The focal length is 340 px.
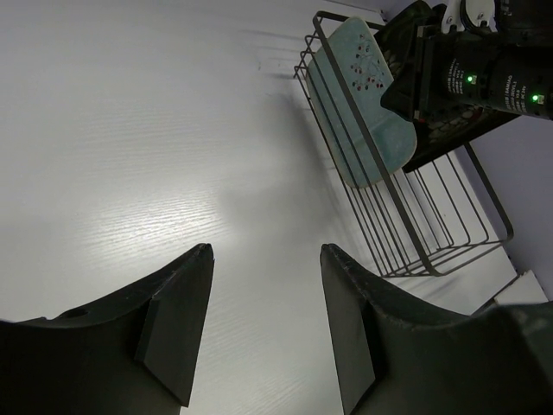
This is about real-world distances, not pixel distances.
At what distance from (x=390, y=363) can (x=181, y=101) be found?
44.0 cm

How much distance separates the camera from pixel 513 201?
74.4 cm

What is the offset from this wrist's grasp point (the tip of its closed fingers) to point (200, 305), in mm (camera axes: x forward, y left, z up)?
(-23, 24, -19)

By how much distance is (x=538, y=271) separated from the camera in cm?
73.2

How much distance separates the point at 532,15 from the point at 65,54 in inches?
17.53

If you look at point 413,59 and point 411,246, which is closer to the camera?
point 413,59

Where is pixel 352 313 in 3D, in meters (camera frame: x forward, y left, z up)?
(0.090, -0.020, -0.027)

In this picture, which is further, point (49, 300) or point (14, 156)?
point (14, 156)

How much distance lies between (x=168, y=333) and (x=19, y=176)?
1.007ft

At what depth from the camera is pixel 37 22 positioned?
37.8 cm

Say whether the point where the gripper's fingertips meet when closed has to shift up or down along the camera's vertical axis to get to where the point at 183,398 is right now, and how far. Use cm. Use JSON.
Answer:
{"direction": "down", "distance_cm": 4.2}

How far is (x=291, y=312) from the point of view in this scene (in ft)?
1.33

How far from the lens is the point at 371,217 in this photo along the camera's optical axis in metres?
0.55

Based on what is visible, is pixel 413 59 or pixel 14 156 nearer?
pixel 14 156

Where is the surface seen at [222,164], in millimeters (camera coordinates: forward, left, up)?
(433, 72, 61)

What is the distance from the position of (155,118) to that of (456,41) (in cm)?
33.1

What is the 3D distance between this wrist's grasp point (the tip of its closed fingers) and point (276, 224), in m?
0.29

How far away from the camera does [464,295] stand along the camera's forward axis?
593 mm

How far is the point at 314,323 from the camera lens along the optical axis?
41.5cm

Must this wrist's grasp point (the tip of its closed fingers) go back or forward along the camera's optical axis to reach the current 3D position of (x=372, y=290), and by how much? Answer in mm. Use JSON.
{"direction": "back", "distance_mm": 60}

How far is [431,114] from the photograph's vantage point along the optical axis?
1.128 ft

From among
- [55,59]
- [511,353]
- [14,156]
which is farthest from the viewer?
[55,59]

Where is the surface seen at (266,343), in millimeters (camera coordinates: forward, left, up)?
(373, 14, -145)

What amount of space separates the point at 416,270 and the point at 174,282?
0.53m

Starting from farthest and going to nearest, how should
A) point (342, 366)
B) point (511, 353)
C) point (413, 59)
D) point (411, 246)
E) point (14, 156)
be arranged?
point (411, 246)
point (413, 59)
point (14, 156)
point (342, 366)
point (511, 353)

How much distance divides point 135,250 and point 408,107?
0.33 m

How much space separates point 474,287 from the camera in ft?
2.03
